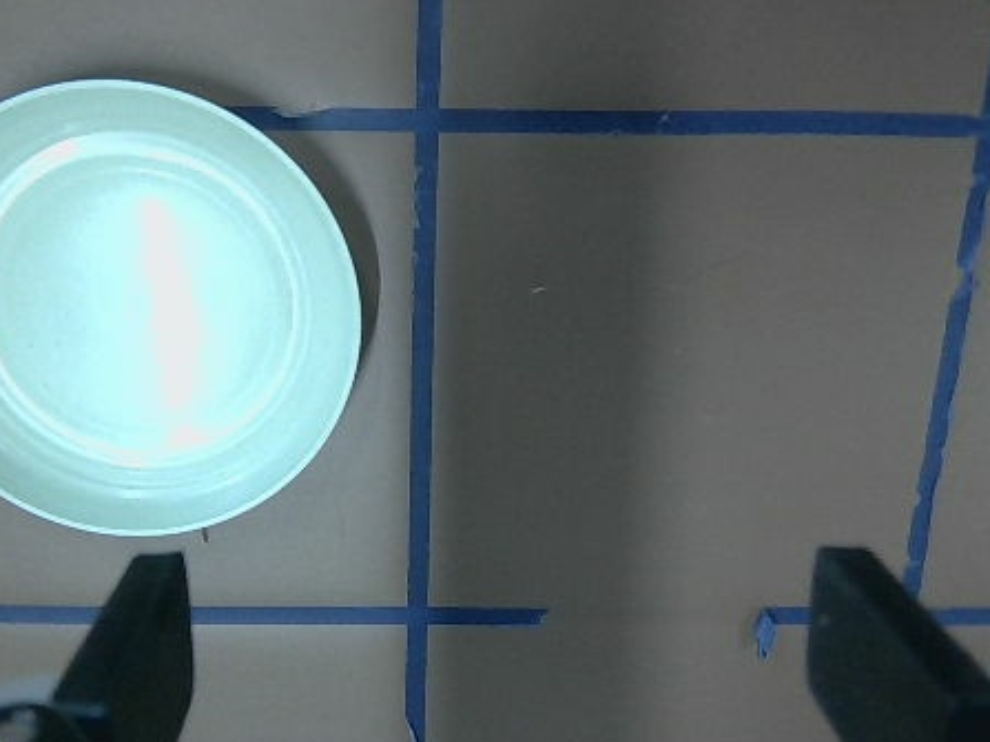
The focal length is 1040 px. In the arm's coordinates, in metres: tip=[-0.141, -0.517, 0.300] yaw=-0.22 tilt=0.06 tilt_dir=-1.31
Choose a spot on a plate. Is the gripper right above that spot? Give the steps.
Plate: pixel (125, 302)
Spot straight below the gripper: (444, 235)
Error right in the picture ≈ -0.140 m
Error up in the picture ≈ -0.025 m
Picture right, in the arm's axes = (cos(yaw), sin(yaw)) = (cos(-0.22), sin(-0.22)) = (0.976, -0.218)
Picture up, in the arm's axes = (-sin(yaw), cos(yaw)) = (0.218, 0.976)
Move = error right × picture right + error up × picture up = -0.140 × (0.976, -0.218) + (-0.025) × (0.218, 0.976) = (-0.142, 0.006) m
New position = tip + move = (-0.141, -0.517) + (-0.142, 0.006) = (-0.283, -0.511) m
Distance to move = √((-0.142)² + 0.006²) = 0.142 m
Lined up (within 0.02 m)? 0.142 ≥ 0.02, so no
